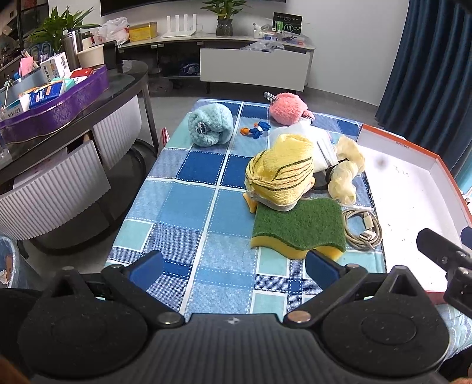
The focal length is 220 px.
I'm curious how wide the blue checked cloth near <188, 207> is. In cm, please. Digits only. 5.7
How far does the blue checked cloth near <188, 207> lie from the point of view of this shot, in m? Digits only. 0.265
